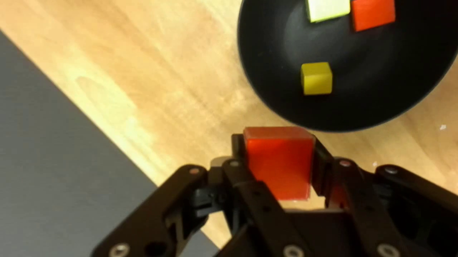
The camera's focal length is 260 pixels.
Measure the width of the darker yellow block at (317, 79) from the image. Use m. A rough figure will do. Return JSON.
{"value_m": 0.03}
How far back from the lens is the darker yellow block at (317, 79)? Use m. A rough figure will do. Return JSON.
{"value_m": 0.27}
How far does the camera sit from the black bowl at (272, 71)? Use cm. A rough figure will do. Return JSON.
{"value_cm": 27}
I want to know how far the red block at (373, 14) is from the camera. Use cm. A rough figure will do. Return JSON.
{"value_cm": 24}
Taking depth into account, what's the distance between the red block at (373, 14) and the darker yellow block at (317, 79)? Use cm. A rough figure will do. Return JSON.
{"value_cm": 7}
